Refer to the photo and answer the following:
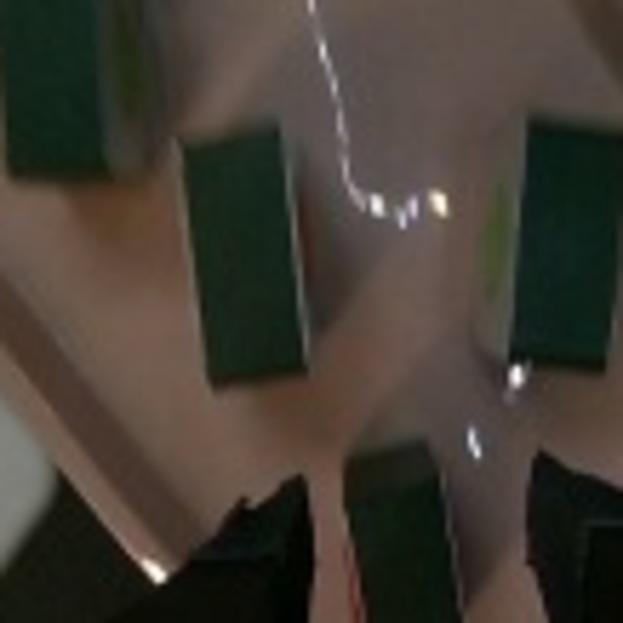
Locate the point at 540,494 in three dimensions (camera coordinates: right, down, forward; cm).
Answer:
(3.5, 2.1, 13.2)

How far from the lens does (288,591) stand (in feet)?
0.419

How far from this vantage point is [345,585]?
212mm

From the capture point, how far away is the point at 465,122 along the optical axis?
20.7 centimetres

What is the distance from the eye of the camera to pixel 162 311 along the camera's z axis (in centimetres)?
20.9

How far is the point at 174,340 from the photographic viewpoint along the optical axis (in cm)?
21.0

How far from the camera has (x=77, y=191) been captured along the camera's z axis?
0.683ft

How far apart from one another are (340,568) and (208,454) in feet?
0.122

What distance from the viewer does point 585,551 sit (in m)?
0.111

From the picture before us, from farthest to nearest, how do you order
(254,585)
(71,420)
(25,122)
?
(71,420)
(25,122)
(254,585)

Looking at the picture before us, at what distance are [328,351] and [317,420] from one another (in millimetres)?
12

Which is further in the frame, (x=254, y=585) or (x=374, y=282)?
(x=374, y=282)

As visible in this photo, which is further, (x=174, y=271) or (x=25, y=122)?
(x=174, y=271)

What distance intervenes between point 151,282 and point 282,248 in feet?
0.145

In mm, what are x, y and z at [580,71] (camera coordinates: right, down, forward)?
(62, -41, 206)

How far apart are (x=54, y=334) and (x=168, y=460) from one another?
33mm

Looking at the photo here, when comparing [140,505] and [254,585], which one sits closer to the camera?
[254,585]

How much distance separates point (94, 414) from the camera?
0.206 m

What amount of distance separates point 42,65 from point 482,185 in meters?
0.097

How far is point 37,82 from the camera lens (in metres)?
0.172

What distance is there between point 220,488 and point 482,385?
6.5cm

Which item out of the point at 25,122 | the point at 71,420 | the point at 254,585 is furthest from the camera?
the point at 71,420

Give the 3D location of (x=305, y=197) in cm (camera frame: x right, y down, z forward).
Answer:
(-0.1, -1.9, 20.8)
